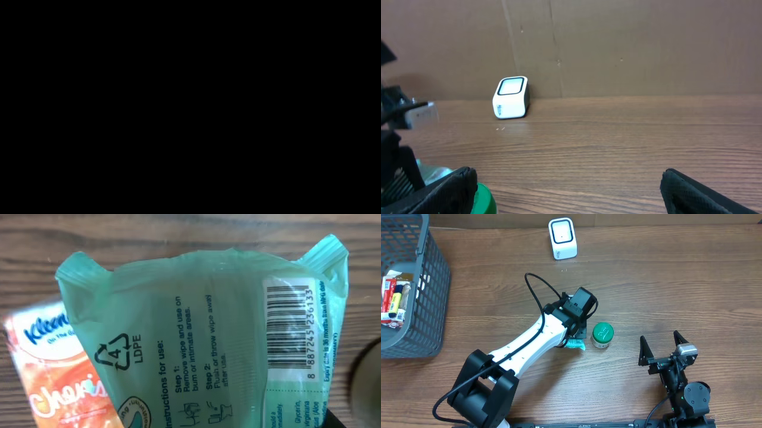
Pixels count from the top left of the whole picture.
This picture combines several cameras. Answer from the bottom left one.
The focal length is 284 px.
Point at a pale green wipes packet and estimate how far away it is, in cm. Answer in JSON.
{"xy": [207, 343], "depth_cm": 7.4}
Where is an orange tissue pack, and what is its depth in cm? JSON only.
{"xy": [57, 385], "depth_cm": 12.1}
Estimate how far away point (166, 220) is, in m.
0.14
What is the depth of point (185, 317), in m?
0.07
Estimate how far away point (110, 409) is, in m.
0.12
